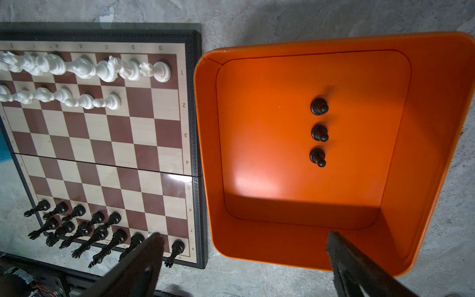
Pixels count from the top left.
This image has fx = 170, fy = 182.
Quick check: fingertips to the small dark knob seen at (317, 155), along the approach axis, how far?
[A] 89 millimetres
[B] 51 millimetres
Answer: A
Camera frame question: should the TCP go up or down to point at the orange tray seen at (394, 85)?
[A] down
[B] up
Answer: B
Q: in the gripper's frame, how should the end effector translate to align with the small dark knob seen at (317, 155)?
[A] 78 millimetres left; 2 millimetres up
[B] 78 millimetres right; 2 millimetres up
Answer: B
How far am I from the board seen at (107, 160), measured at the fingertips?
[A] 144 millimetres
[B] 217 millimetres
[C] 95 millimetres
[D] 63 millimetres
Answer: B
How far ahead of the fingertips, in the direction they point, is the orange tray seen at (394, 85)?
[A] 63 millimetres
[B] 40 millimetres
[C] 153 millimetres
[D] 98 millimetres
Answer: D
how far left-right is the orange tray seen at (394, 85) relative to the hand
[A] 140 millimetres left
[B] 140 millimetres right
Answer: B
